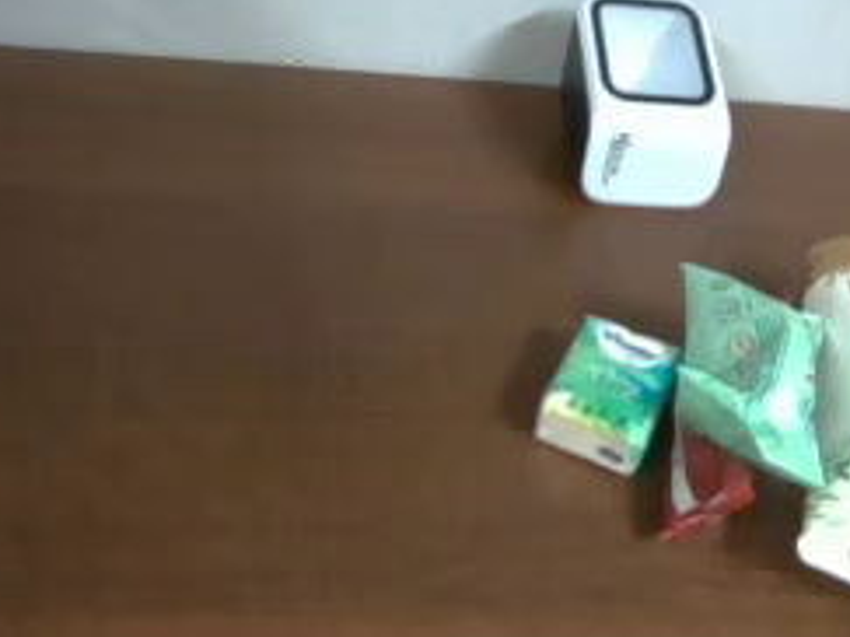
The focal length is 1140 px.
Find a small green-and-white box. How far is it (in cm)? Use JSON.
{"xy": [606, 390], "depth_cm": 54.7}
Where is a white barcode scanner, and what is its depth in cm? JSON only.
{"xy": [652, 92], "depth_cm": 69.6}
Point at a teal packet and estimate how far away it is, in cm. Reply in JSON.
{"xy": [753, 376], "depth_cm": 52.4}
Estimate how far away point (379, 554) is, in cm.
49.4
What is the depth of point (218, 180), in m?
0.675
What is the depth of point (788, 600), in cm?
50.7
